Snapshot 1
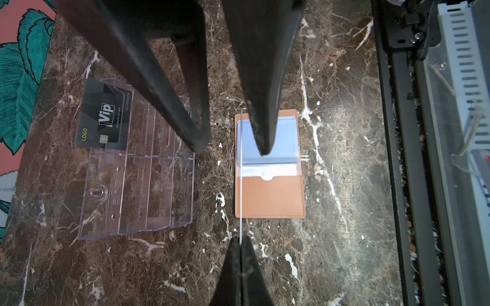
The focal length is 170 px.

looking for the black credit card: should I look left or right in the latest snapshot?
Left
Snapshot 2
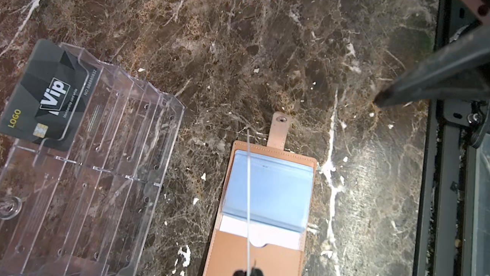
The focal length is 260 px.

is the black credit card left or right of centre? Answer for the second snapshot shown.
Left
